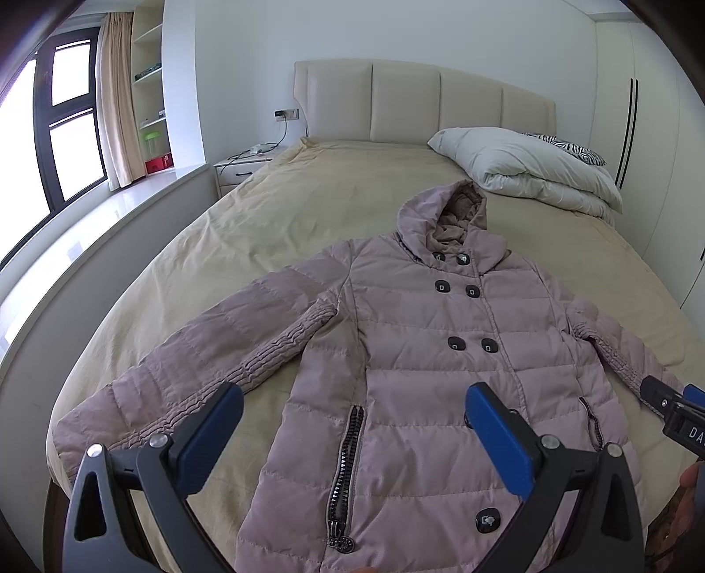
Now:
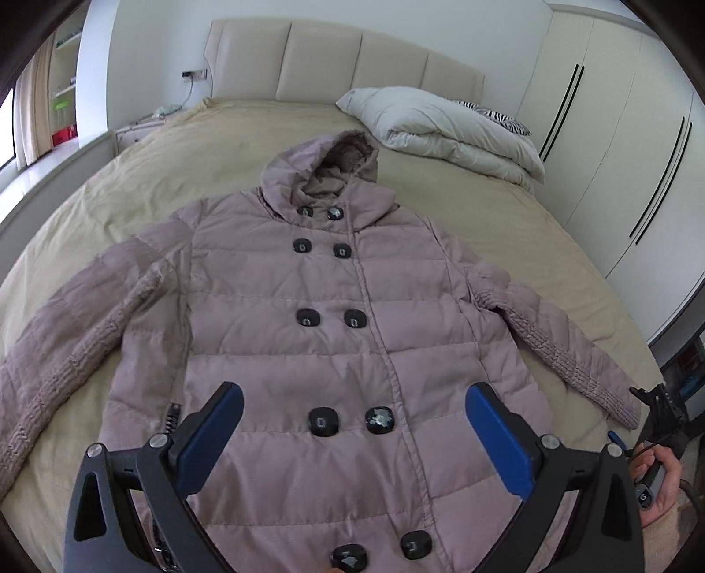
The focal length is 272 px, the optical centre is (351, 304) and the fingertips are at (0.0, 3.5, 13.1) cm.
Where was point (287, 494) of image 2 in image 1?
[451, 470]
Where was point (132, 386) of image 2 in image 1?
[318, 392]
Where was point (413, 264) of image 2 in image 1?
[526, 302]
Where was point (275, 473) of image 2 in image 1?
[442, 455]
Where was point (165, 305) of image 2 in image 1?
[344, 329]
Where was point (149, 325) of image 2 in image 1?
[331, 344]
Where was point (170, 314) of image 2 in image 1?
[349, 336]
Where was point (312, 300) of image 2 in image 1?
[457, 330]
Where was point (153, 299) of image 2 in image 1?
[332, 323]
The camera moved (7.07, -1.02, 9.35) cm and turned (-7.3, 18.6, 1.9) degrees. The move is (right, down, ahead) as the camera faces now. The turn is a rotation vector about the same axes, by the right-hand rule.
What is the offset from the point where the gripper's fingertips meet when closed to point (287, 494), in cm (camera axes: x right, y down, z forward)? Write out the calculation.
In image 1: (451, 470)
Lens distortion: too large to triangulate
Depth by eye: about 15.8 cm
Right of the camera: about -4.6 cm
Down from the camera: about 13.8 cm
From the fingertips = (right, down, depth) - fingertips = (-4.6, 13.8, 15.8) - (0.0, 3.5, 13.1) = (-4.6, 10.3, 2.7) cm
Is that point where the fingertips would close? no
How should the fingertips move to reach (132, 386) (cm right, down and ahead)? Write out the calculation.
In image 1: (318, 392)
Lens distortion: too large to triangulate
Depth by eye: about 17.4 cm
Right of the camera: about -19.4 cm
Down from the camera: about 7.3 cm
From the fingertips = (right, down, depth) - fingertips = (-19.4, 7.3, 17.4) - (0.0, 3.5, 13.1) = (-19.4, 3.8, 4.3) cm
Is that point where the fingertips would close? no
